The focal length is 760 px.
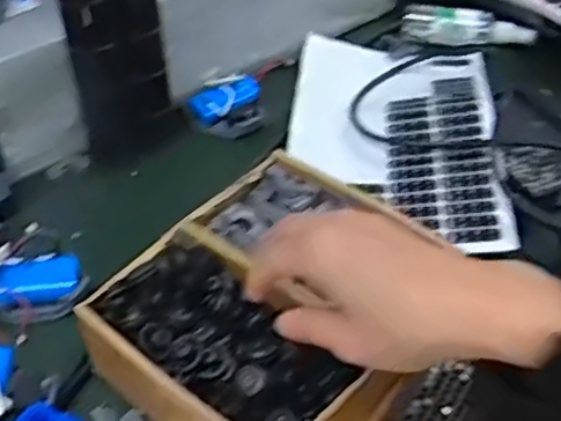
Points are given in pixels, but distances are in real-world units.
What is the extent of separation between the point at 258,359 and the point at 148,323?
0.241 ft

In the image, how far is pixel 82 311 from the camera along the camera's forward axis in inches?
19.14

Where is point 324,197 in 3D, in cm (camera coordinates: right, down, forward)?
(3.1, -1.1, 56.1)

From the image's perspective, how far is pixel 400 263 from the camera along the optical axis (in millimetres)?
369

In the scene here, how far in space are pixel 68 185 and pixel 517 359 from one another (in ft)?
1.49

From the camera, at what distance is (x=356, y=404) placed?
50.8cm

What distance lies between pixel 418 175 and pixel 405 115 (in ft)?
0.23

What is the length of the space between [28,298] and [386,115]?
362 millimetres

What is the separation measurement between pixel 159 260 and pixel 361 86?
331 mm

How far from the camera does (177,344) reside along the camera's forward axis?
1.587 ft

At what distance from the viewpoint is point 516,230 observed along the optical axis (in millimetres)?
601

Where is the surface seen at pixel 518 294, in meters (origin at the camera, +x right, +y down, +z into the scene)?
(0.102, 0.035, 0.352)

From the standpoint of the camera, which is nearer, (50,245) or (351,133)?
(50,245)

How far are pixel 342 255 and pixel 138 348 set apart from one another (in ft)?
0.52

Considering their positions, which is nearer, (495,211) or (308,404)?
(308,404)

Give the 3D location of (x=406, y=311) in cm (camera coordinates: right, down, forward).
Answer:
(5.7, 4.6, 36.7)

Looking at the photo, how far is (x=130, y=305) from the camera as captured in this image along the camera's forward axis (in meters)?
0.50

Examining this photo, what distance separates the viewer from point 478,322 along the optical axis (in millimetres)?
355

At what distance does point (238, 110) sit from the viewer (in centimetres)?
71.5

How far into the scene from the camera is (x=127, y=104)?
660mm

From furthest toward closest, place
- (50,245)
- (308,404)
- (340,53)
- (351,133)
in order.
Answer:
(340,53)
(351,133)
(50,245)
(308,404)

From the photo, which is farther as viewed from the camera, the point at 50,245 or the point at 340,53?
the point at 340,53

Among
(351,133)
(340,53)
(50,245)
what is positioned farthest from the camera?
(340,53)
